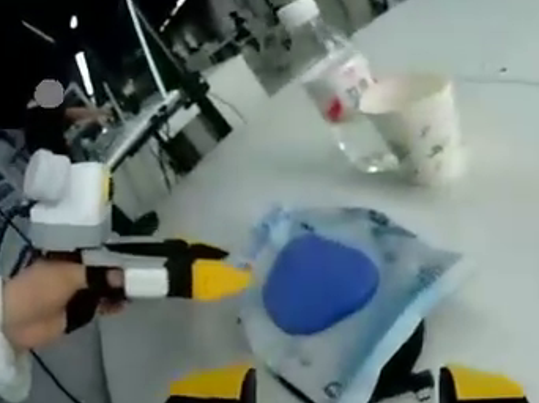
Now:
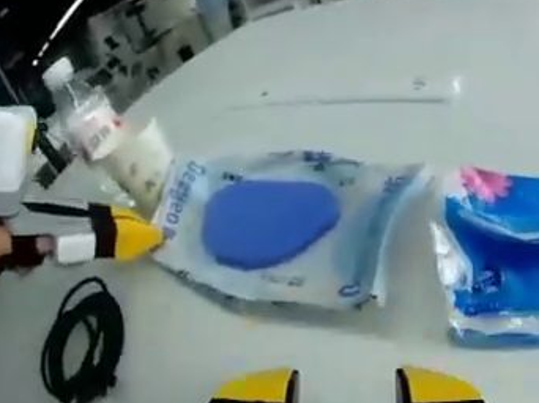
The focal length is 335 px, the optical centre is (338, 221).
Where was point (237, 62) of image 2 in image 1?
[429, 36]
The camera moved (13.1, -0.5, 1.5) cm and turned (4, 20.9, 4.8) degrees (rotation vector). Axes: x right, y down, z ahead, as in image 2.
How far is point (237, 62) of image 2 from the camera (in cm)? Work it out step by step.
Match in image 1: (429, 36)
Lens distortion: too large to triangulate
Depth ≈ 58.4 cm
